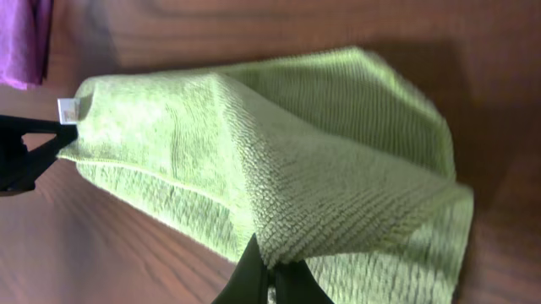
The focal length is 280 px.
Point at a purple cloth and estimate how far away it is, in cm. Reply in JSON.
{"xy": [25, 13], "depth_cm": 36.7}
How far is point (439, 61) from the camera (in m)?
0.11
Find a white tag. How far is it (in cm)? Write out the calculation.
Pixel: (68, 104)
Edges: (68, 98), (68, 123)
Apparent size = 123 - 98 = 25 px
Actual size ~ 2.3 cm
Depth = focal length * actual size / apparent size = 280 * 2.3 / 25 = 25.8 cm
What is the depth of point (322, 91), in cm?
13.9
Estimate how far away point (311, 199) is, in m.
0.09
